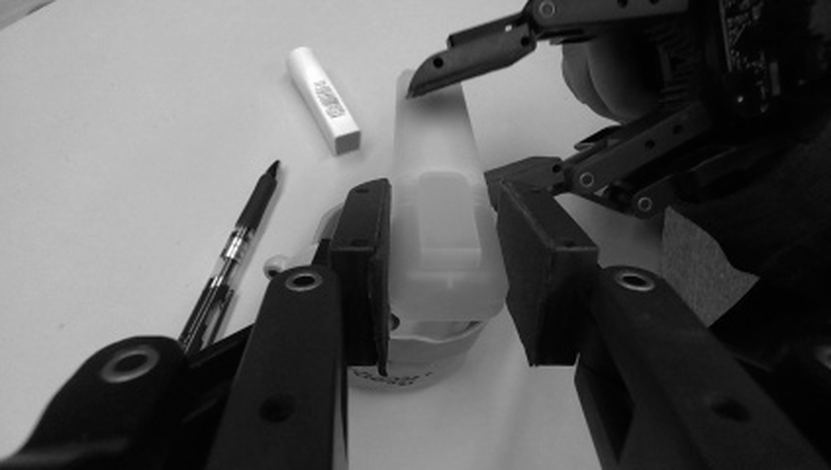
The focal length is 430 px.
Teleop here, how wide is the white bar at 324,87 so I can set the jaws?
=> 2 centimetres
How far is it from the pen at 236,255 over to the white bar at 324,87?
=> 13 centimetres
